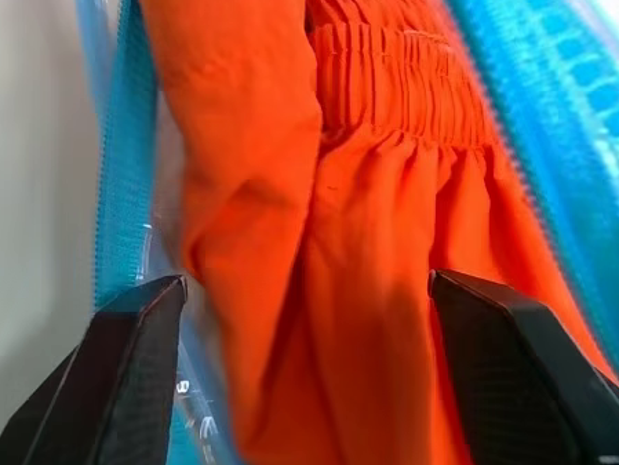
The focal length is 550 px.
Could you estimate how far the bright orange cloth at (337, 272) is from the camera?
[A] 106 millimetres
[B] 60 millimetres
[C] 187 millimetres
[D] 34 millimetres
A
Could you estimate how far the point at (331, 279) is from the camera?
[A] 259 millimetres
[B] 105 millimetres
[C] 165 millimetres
B
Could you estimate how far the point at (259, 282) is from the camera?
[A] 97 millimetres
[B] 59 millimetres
A
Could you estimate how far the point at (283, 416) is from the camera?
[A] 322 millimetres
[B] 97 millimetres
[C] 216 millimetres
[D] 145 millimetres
B
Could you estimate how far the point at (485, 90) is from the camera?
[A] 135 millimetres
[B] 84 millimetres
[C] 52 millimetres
B
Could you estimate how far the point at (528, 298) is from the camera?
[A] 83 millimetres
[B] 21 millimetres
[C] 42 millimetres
A
